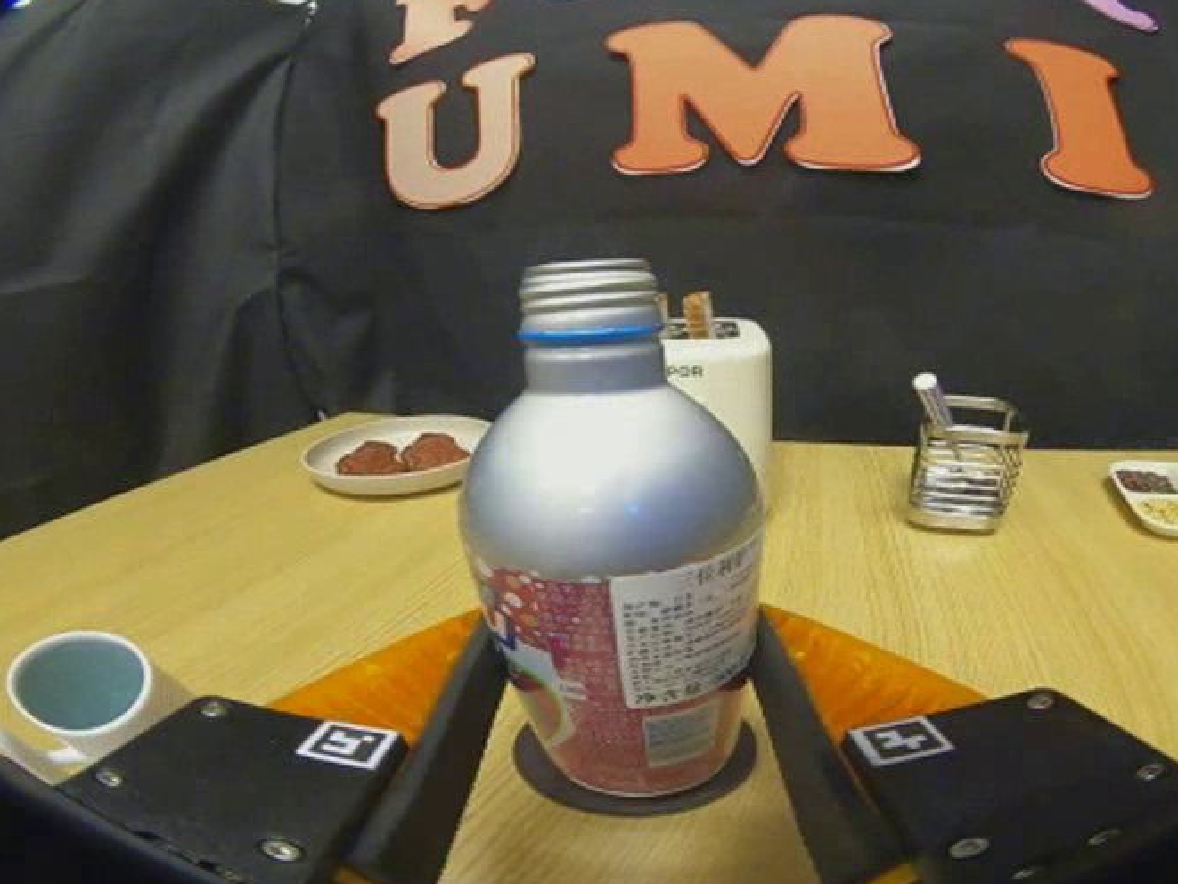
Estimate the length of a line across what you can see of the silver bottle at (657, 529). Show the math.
Real span ≈ 5.3 cm
Opposite edges: (462, 529), (763, 529)
Span in pixels = 763 - 462 = 301 px
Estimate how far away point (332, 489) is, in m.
0.455
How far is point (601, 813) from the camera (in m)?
0.144
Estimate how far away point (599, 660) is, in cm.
10.6
